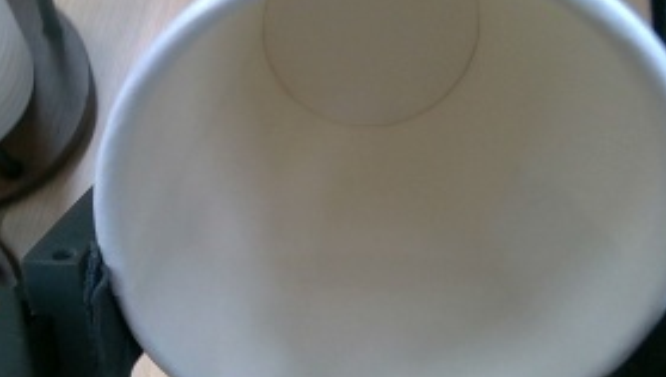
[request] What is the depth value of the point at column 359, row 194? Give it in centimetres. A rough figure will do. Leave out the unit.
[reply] 11
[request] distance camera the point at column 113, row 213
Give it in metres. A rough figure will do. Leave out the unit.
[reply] 0.07
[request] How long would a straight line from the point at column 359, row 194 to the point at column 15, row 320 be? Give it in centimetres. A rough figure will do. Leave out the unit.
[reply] 7
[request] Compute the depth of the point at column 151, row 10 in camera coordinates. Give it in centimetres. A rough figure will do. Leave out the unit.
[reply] 24
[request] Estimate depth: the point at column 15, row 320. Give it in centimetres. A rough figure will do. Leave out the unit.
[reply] 6
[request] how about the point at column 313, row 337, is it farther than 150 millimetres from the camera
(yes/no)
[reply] no
